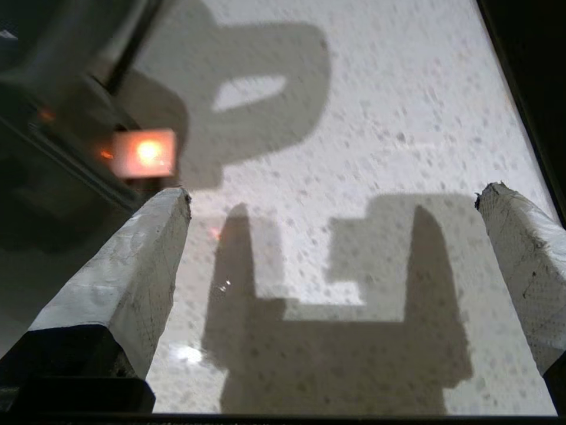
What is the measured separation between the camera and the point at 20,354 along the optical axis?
70mm

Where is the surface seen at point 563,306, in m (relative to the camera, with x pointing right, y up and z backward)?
(0.060, -0.020, -0.078)

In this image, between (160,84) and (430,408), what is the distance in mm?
188

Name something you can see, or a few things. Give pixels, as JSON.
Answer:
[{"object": "small orange light", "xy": [145, 154]}]

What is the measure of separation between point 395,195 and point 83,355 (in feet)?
0.42

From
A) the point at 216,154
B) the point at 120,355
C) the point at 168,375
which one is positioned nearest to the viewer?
the point at 120,355

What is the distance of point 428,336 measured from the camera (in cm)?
13.6

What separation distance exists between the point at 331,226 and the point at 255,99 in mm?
75

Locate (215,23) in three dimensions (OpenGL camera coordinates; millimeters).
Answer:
(-37, 103, -211)

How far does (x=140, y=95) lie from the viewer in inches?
7.75

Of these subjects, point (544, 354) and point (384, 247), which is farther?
point (384, 247)

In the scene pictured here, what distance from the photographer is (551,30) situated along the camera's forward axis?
0.18m

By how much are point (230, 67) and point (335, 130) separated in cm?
6.6

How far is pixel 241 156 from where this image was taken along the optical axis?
6.93 inches

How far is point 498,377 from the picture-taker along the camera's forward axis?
5.06 inches

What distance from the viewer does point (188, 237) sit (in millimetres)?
163

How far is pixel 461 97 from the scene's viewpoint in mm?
175

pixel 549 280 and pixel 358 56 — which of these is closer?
pixel 549 280
